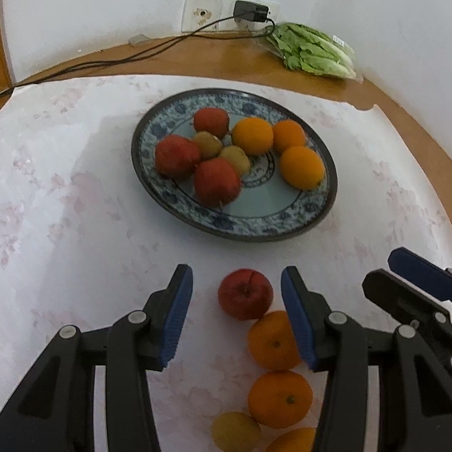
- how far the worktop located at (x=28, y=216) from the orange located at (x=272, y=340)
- ~0.186 meters
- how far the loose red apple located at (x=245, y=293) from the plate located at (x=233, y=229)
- ~0.048 meters
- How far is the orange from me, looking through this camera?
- ~0.107 meters
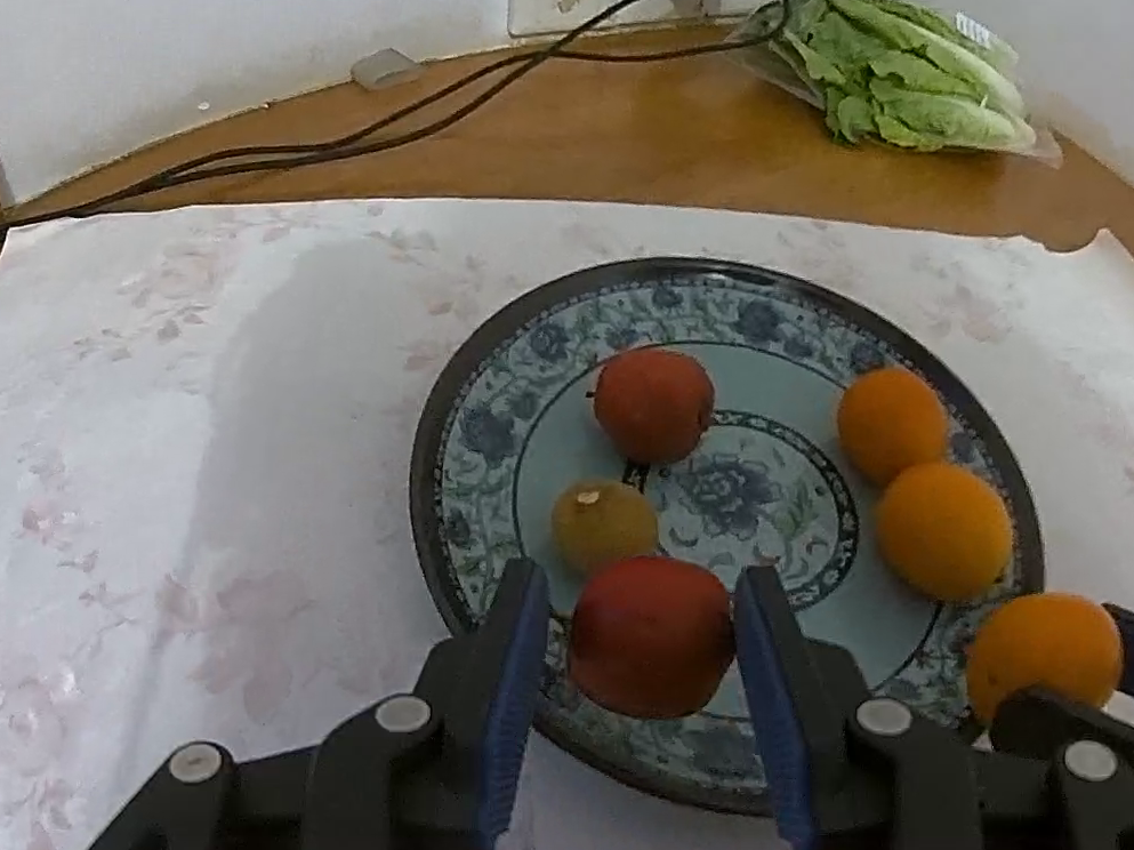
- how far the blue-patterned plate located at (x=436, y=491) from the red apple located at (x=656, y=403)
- ~0.059 meters
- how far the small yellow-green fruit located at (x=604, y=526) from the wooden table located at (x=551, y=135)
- ~0.249 meters
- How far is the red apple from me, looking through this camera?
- ~0.179 meters
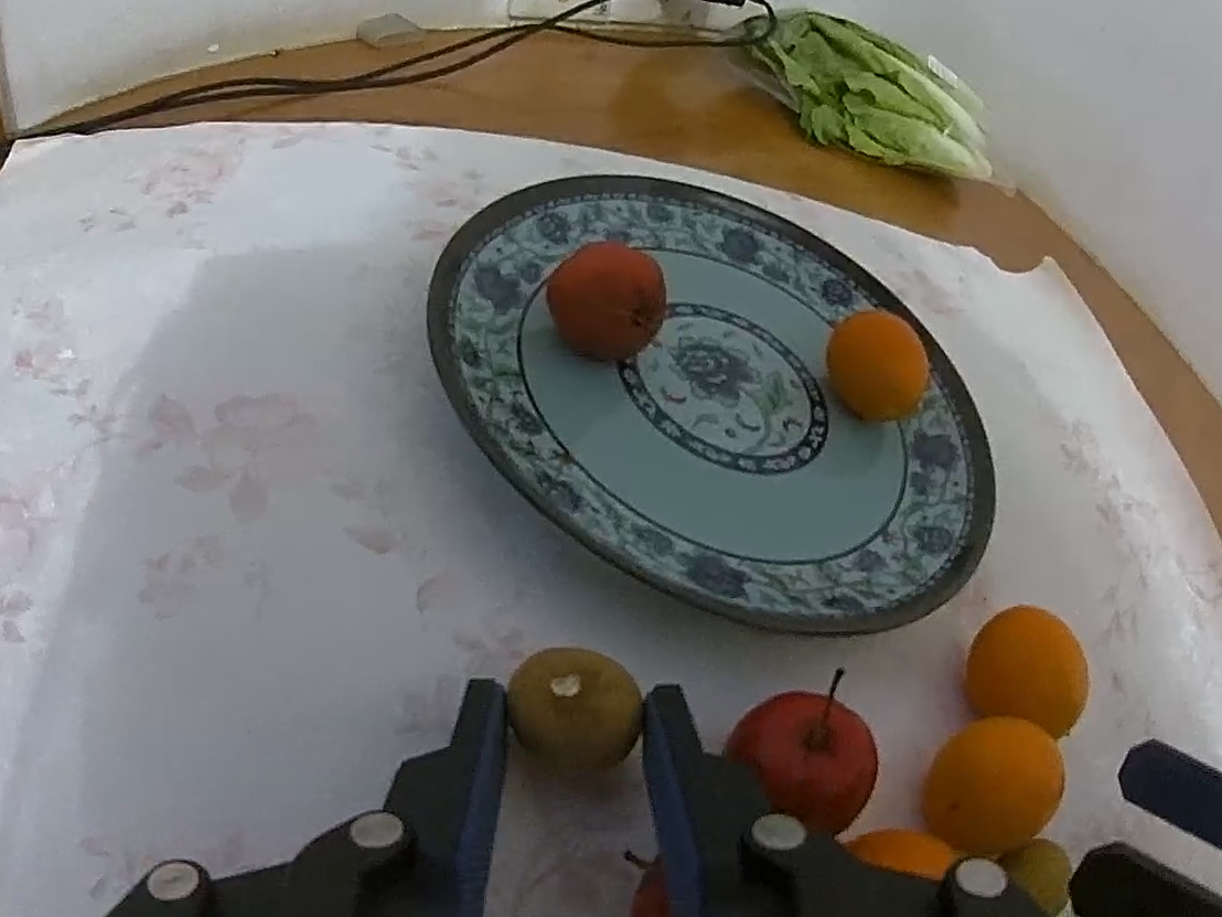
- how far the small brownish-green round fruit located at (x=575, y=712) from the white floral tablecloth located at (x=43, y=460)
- ~0.142 meters
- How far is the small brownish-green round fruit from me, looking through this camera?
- ~0.112 meters
